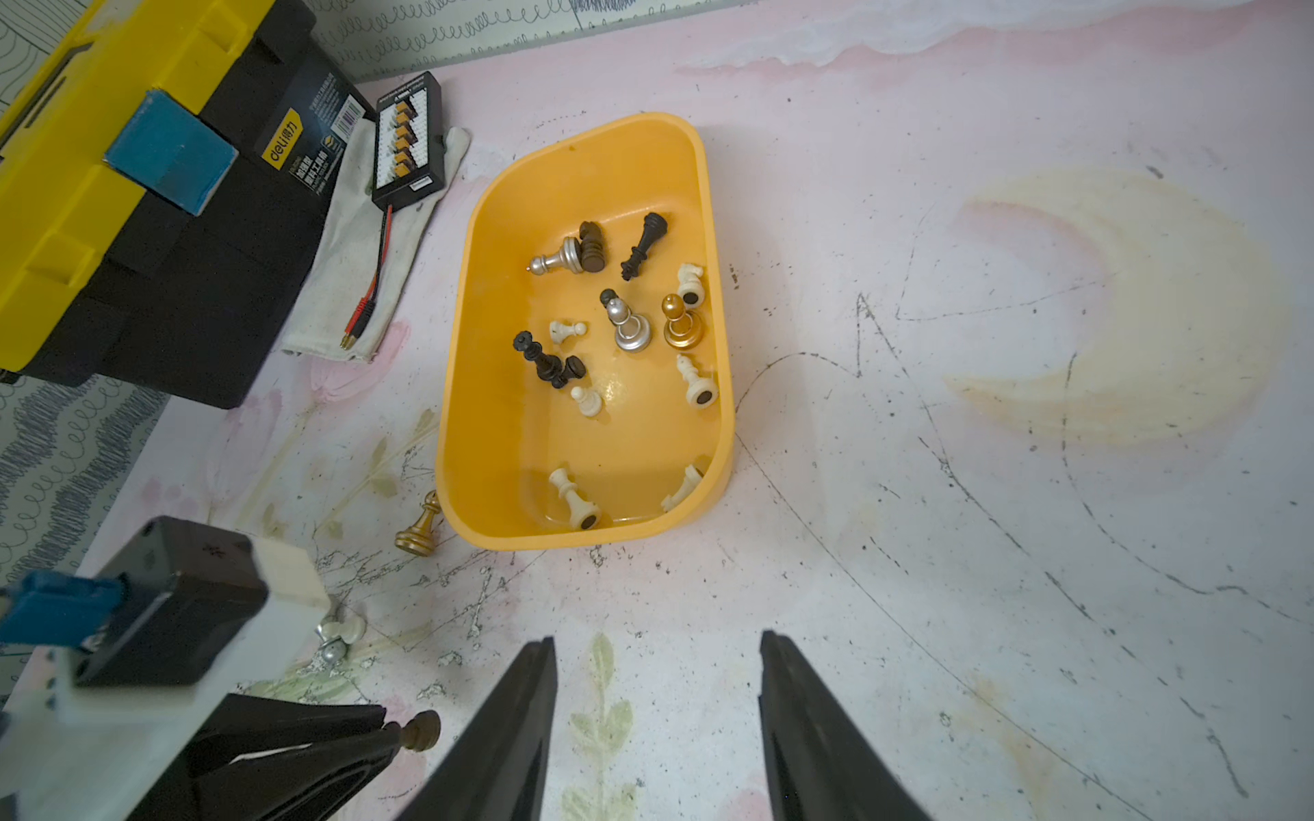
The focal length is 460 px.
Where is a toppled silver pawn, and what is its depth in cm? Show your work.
Position in the image: (632, 323)
Edge pixels: (619, 297), (639, 350)
Span in pixels = sqrt((639 - 619)^2 + (350 - 297)^2) = 57 px
Actual span: about 3.5 cm
Distance from the camera = focal length * actual span / span in pixels = 460 * 3.5 / 57 = 28.2 cm
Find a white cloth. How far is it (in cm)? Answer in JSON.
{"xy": [339, 278], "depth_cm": 42.1}
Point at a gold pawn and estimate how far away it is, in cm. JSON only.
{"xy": [417, 537], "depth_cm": 29.6}
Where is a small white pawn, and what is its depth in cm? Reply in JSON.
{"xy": [586, 511], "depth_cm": 26.5}
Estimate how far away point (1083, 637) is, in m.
0.19
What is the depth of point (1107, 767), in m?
0.18
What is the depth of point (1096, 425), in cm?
21.4
